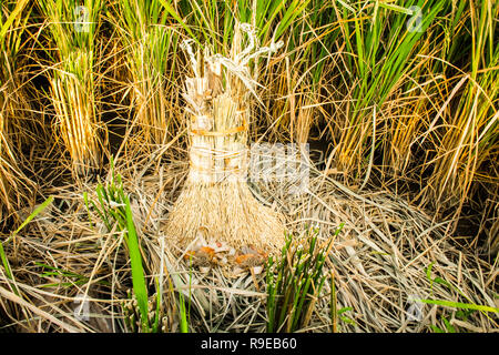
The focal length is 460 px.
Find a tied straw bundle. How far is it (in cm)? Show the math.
Pixel: (222, 154)
Edges: (224, 243), (237, 26)
Size in the image = √((237 - 224)² + (243 - 26)²) = 217 px
Actual size ≈ 45.0 cm
Depth = focal length · actual size / size in the image = 460 · 45.0 / 217 = 95.4 cm
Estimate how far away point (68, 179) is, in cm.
121.0
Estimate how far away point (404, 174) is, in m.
1.213
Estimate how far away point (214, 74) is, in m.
0.865
